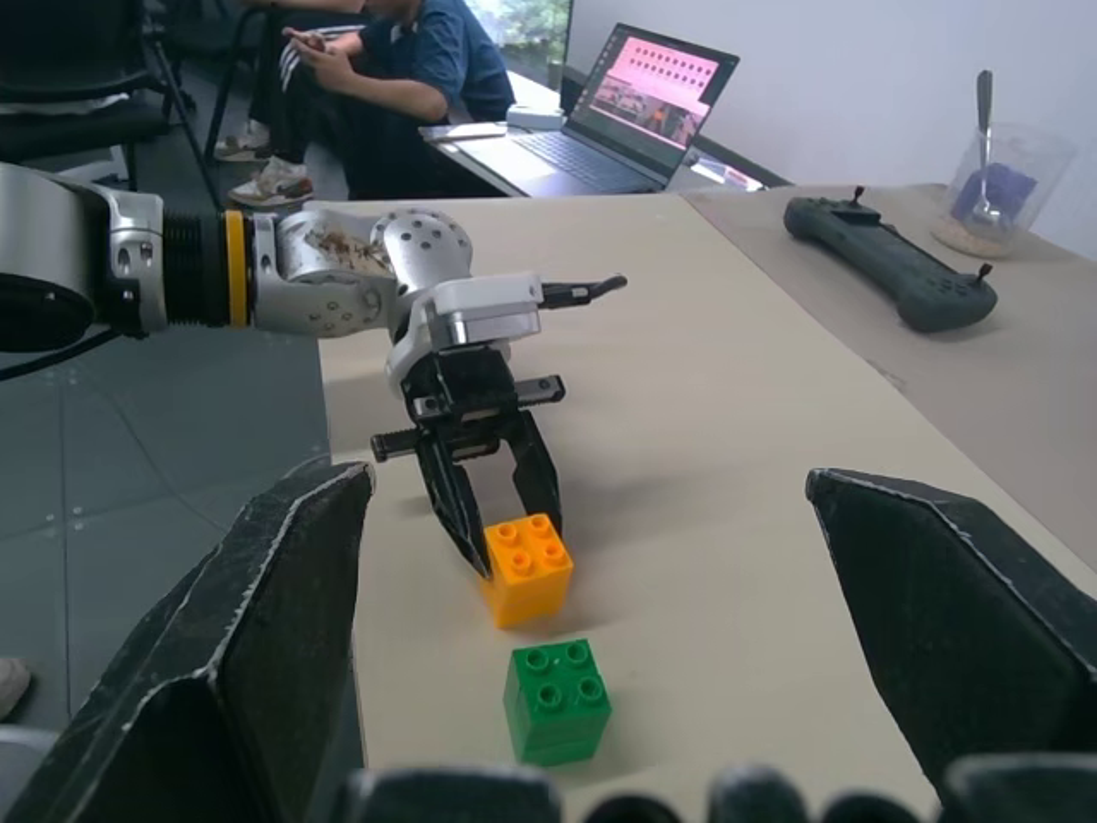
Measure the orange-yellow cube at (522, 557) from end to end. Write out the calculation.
Physical size ≈ 4.6 cm
Edge pixels: (513, 519), (537, 617)
Size in the image = √((537 - 513)² + (617 - 519)²) = 101 px
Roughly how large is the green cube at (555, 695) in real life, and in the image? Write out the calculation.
Physical size ≈ 4.6 cm
Edge pixels: (547, 645), (567, 763)
Size in the image = √((567 - 547)² + (763 - 645)²) = 120 px
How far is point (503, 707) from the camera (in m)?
0.273
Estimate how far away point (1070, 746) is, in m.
0.061
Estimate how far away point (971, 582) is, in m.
0.070
